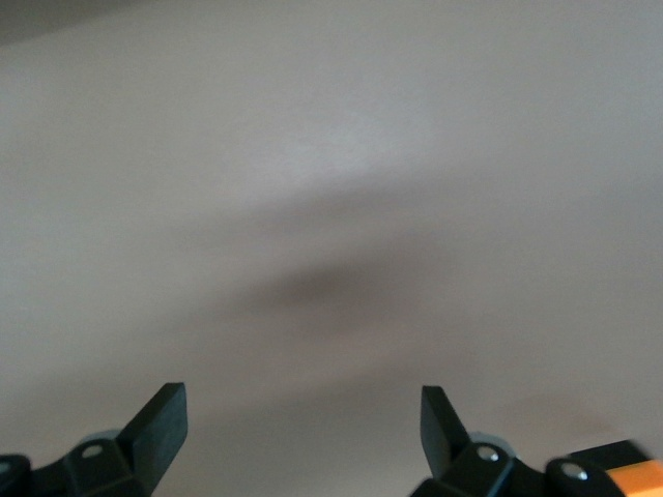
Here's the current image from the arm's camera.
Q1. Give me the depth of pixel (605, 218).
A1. 38.7 centimetres

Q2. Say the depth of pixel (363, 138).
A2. 37.3 centimetres

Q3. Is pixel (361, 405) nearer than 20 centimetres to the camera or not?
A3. no

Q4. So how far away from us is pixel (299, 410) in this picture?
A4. 42.0 centimetres

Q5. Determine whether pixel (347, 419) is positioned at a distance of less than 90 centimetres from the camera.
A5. yes

